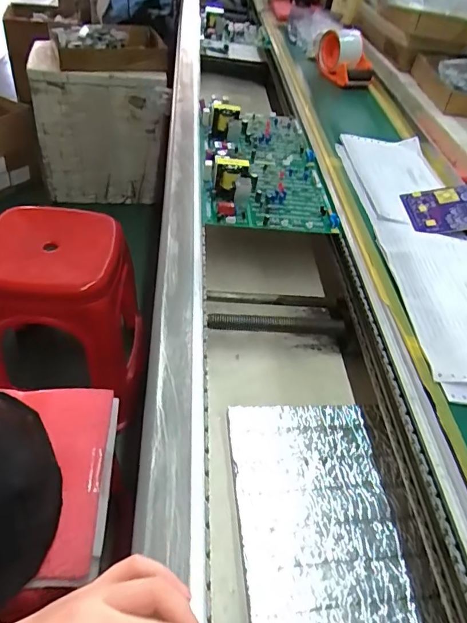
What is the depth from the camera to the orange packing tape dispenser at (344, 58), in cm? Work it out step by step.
Edges: (344, 29), (344, 88)
Real size across the line of sight ≈ 12.7 cm
Apparent size = 88 - 29 = 59 px
Focal length ≈ 450 px
Distance from the camera = focal length * real size / apparent size = 450 * 12.7 / 59 = 96.9 cm
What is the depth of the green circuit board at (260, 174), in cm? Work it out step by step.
Edges: (203, 219), (338, 219)
Real size across the line of sight ≈ 20.5 cm
Apparent size = 338 - 203 = 135 px
Distance from the camera = focal length * real size / apparent size = 450 * 20.5 / 135 = 68.3 cm
